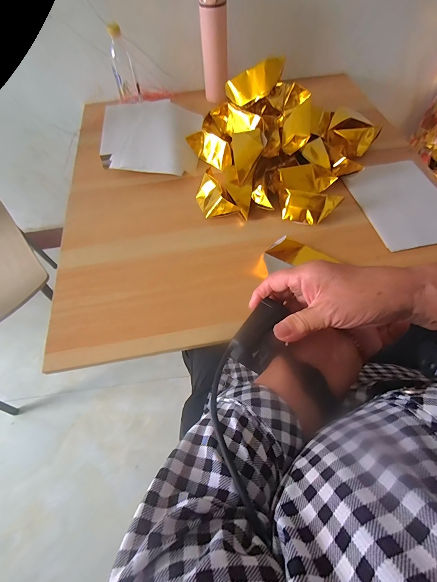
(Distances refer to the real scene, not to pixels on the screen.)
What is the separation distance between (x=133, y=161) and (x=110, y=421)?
71.4 cm

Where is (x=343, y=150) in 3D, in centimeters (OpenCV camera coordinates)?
(28.0, -31.6, 62.8)

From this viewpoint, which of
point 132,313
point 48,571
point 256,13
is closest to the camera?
point 132,313

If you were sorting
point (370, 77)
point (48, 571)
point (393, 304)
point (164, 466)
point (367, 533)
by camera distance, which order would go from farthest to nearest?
point (370, 77), point (48, 571), point (393, 304), point (164, 466), point (367, 533)

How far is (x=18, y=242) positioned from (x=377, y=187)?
0.814 meters

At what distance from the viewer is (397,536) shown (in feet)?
0.402

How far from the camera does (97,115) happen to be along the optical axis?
28.44 inches

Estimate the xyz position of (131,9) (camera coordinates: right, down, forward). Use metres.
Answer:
(-0.193, -0.625, 0.620)

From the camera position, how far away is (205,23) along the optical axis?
2.041 feet

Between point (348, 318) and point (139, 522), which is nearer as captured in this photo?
point (139, 522)

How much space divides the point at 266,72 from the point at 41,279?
64.7 cm

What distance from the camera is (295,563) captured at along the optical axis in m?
0.129

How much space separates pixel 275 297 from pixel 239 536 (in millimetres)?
206

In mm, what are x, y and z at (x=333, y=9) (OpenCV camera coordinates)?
(293, -716, 711)

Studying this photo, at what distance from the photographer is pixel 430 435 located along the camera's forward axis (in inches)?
6.81

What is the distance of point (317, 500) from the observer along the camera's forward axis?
157 mm

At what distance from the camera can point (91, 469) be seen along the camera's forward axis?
2.522 ft

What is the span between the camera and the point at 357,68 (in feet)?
2.679

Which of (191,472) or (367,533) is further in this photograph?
(191,472)

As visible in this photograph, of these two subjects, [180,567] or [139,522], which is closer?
[180,567]

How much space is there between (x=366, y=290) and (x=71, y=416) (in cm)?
89.3

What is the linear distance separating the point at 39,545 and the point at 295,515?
82.7 cm

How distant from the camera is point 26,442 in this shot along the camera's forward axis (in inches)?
30.62
